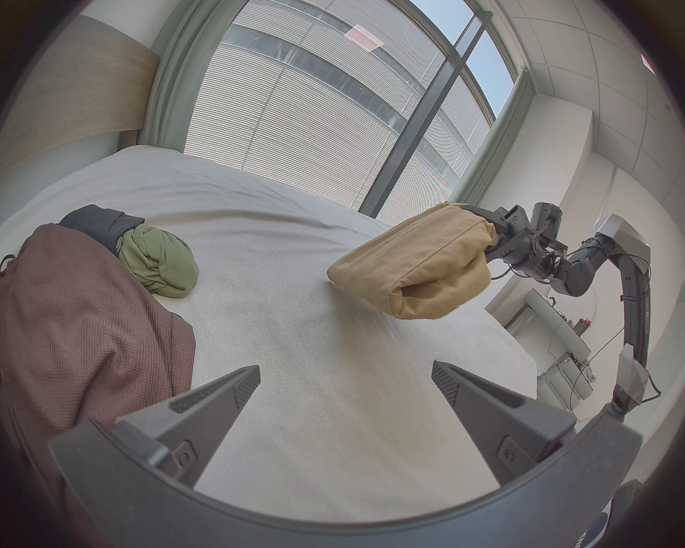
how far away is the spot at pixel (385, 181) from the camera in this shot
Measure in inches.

52.4 in

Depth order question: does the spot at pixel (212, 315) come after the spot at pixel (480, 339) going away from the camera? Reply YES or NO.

NO

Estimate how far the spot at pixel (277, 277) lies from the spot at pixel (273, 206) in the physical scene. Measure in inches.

14.7 in

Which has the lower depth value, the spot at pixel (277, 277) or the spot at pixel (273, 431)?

The spot at pixel (273, 431)

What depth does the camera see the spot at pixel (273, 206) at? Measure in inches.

23.0 in

